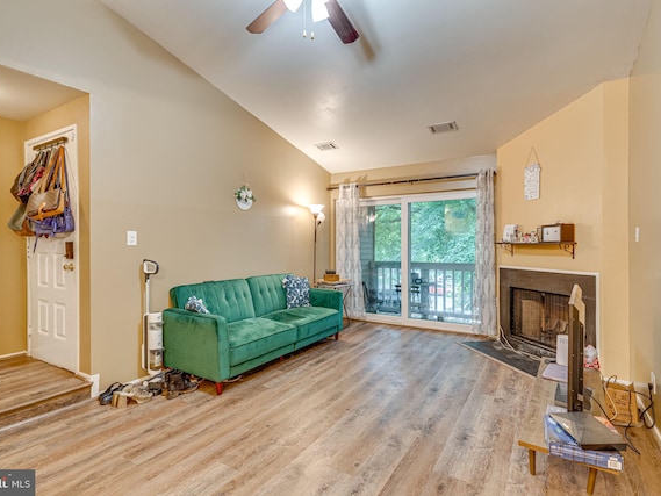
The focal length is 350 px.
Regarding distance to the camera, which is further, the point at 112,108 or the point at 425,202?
the point at 425,202

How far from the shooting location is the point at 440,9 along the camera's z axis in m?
2.58

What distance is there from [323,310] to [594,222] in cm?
304

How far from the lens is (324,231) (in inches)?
237

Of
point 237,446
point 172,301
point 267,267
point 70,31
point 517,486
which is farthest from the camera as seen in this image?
point 267,267

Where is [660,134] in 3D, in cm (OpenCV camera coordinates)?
(224, -77, 237)

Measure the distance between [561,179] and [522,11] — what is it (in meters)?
1.89

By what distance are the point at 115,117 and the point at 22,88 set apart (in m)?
0.65

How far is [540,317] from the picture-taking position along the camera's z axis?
4.11 meters

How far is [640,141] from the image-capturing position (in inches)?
111

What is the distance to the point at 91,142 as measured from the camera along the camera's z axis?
2828mm

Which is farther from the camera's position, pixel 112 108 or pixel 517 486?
pixel 112 108

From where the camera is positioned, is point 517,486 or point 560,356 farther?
point 560,356

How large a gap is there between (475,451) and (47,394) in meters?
3.11

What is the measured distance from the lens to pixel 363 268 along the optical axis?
18.9ft

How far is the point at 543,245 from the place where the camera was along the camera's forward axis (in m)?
3.92

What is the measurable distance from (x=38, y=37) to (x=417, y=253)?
15.9 ft

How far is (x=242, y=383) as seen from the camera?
127 inches

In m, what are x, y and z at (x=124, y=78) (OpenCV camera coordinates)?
(-1.83, -1.51, 3.05)

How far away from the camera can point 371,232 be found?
19.0 ft

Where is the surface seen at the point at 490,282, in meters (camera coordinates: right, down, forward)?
(2.15, 0.47, 4.67)

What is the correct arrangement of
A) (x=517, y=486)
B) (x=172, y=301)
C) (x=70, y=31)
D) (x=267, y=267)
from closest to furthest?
(x=517, y=486) < (x=70, y=31) < (x=172, y=301) < (x=267, y=267)

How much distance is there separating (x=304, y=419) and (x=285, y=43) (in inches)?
124
